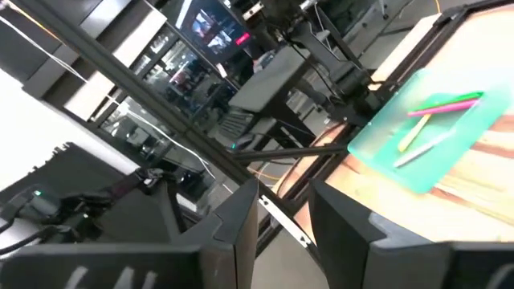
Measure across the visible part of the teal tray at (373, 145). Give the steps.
Real span ~ 30.7 cm
Opposite edges: (382, 173), (480, 70)
Span in pixels = sqrt((480 - 382)**2 + (173 - 70)**2) = 142 px
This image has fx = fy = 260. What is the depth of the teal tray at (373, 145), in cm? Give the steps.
Distance = focal length * real span / span in pixels = 260 * 30.7 / 142 = 56.2 cm
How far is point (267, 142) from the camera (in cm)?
108.6
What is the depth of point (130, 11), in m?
2.985
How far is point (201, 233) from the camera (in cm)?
6.2
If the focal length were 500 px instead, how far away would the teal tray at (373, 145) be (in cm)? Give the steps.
Distance = focal length * real span / span in pixels = 500 * 30.7 / 142 = 108.1 cm
